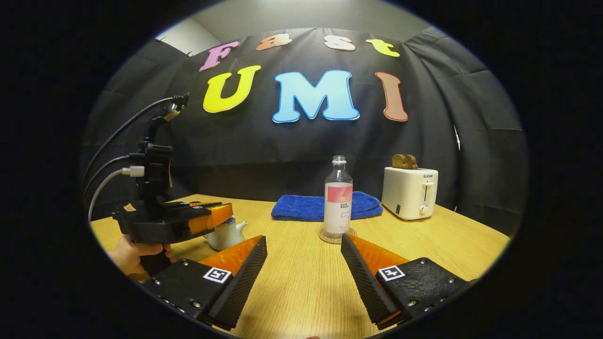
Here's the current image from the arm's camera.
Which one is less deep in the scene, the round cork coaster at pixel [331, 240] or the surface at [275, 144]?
the round cork coaster at pixel [331, 240]
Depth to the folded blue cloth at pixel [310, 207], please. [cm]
43.4 centimeters
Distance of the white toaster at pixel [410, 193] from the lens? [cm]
31.4 centimeters
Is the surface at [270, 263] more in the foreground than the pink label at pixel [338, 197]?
yes
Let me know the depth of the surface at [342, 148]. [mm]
538 millimeters
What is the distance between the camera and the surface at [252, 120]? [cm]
55.3 centimeters
